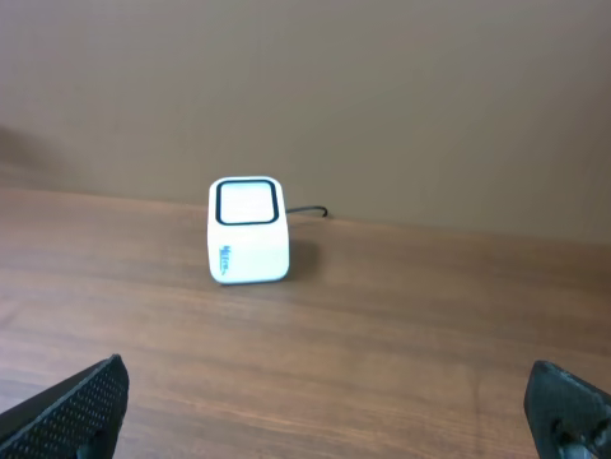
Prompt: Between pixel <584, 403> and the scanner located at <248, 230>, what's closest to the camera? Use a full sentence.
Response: Comparing pixel <584, 403> and the scanner located at <248, 230>, the smaller distance from the camera belongs to pixel <584, 403>.

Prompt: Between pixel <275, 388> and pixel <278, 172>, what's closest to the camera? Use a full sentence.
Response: Comparing pixel <275, 388> and pixel <278, 172>, the smaller distance from the camera belongs to pixel <275, 388>.

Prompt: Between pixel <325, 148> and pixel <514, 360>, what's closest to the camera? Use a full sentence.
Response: Comparing pixel <325, 148> and pixel <514, 360>, the smaller distance from the camera belongs to pixel <514, 360>.

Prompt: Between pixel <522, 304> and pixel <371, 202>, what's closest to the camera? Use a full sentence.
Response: Comparing pixel <522, 304> and pixel <371, 202>, the smaller distance from the camera belongs to pixel <522, 304>.

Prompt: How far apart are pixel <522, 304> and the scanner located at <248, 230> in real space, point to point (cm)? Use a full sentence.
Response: The scanner located at <248, 230> lies at a distance from pixel <522, 304> of about 31.3 cm.

